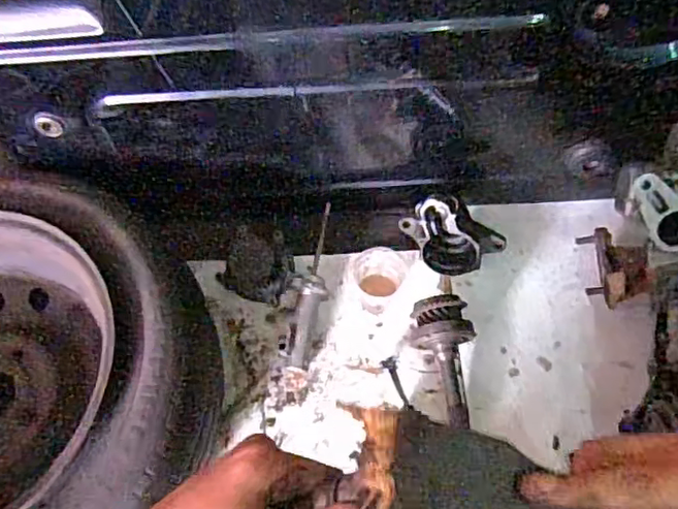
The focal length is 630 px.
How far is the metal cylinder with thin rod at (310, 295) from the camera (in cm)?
83.3
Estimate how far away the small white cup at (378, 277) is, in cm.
83.4
